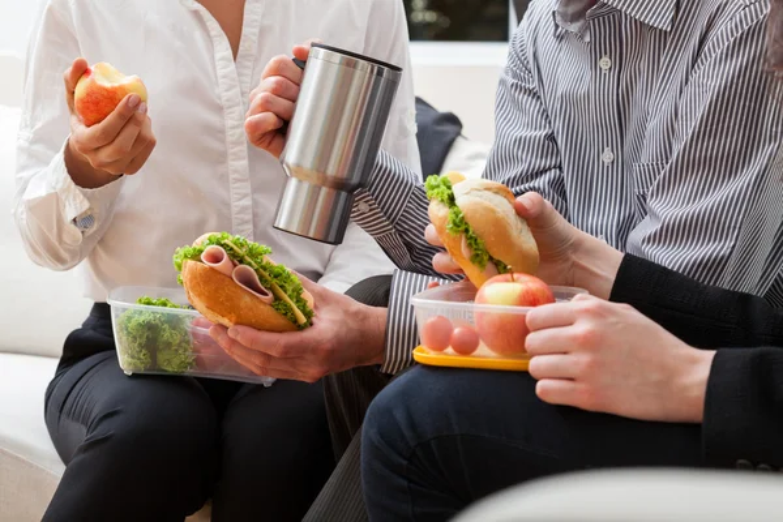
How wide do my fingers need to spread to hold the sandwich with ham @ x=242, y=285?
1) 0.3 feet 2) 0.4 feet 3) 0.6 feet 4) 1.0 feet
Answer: 1
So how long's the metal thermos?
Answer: 0.6 feet
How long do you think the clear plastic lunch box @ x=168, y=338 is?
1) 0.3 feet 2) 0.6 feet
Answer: 2
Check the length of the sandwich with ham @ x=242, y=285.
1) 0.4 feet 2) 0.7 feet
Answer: 1
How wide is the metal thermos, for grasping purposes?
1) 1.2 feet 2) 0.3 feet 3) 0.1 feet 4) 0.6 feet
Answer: 2
